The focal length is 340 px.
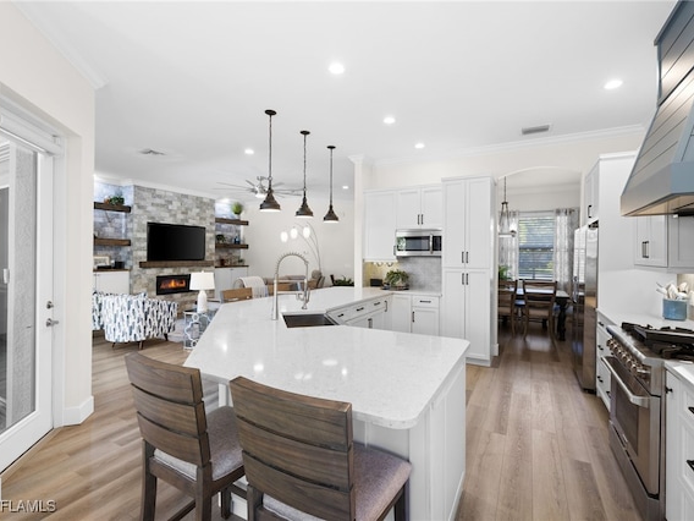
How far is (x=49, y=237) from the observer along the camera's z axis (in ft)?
9.27

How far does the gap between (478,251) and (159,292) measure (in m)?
6.94

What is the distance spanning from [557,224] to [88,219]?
7.87 meters

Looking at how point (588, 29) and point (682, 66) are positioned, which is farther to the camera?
point (588, 29)

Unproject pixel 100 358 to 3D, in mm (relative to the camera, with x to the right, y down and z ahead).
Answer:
(-3306, 1329, 4771)

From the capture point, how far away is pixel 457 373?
1.76 meters

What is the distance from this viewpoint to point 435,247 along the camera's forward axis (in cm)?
476

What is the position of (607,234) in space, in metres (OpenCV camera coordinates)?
(2.39, -0.24, 2.99)

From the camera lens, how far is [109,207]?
7072mm

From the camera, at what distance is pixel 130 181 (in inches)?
289

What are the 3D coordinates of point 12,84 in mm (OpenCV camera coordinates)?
(-1966, -1036, 2114)

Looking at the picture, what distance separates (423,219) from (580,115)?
216 cm

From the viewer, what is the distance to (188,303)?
837cm

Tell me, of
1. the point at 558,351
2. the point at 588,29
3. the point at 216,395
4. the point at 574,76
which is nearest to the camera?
the point at 588,29

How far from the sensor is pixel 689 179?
139cm

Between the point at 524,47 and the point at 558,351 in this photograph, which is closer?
the point at 524,47

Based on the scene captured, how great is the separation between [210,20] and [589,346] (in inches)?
169

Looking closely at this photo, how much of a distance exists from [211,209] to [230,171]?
2.88m

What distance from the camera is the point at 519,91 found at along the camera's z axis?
3.08 m

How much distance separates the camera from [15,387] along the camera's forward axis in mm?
2506

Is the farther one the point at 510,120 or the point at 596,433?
the point at 510,120

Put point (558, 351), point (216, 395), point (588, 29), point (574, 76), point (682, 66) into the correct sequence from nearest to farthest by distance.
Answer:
point (682, 66) < point (588, 29) < point (574, 76) < point (216, 395) < point (558, 351)

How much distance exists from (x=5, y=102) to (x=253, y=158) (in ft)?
11.5
